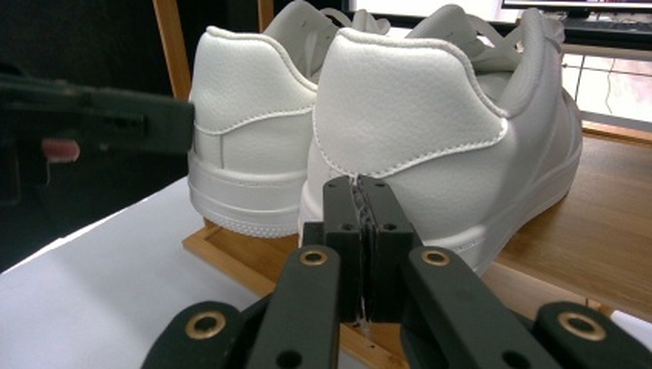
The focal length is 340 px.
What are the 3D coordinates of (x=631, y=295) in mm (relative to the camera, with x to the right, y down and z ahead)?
(141, 52, 154)

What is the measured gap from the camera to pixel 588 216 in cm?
20.3

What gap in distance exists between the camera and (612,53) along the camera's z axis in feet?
2.824

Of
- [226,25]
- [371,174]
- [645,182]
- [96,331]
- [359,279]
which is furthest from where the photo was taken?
[226,25]

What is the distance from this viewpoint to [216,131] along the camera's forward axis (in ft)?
0.573

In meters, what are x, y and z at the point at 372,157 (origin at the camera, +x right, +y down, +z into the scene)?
(0.014, -0.008, 0.100)

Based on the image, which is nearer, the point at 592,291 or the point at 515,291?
the point at 592,291

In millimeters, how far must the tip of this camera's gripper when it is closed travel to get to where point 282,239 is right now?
351

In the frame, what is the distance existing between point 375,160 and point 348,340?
0.279m

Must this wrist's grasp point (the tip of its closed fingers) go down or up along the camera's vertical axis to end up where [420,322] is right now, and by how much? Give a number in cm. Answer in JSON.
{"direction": "down", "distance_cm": 2.1}

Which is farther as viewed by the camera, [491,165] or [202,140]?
[202,140]

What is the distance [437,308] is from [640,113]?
2.117m

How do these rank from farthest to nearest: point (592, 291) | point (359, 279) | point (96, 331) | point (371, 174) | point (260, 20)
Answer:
1. point (260, 20)
2. point (96, 331)
3. point (592, 291)
4. point (371, 174)
5. point (359, 279)

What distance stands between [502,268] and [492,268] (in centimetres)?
1.1

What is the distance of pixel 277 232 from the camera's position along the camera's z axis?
0.205m

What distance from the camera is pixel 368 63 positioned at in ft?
0.304

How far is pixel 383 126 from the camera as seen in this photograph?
9.5 centimetres

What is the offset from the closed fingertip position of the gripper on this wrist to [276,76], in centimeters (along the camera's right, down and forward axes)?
(-3.3, -5.9, 5.1)

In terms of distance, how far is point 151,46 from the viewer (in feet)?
3.816

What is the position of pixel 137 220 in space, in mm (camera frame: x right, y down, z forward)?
(-279, 55, 495)

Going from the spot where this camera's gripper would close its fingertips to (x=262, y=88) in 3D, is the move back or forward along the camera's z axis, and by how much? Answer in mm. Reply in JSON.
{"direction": "forward", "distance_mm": 53}

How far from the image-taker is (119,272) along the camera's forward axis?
0.413 meters

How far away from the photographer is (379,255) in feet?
0.247

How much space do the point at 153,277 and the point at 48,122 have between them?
1.028 ft

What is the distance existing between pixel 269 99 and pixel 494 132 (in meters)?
0.109

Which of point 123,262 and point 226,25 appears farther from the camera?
point 226,25

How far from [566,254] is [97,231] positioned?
1.795ft
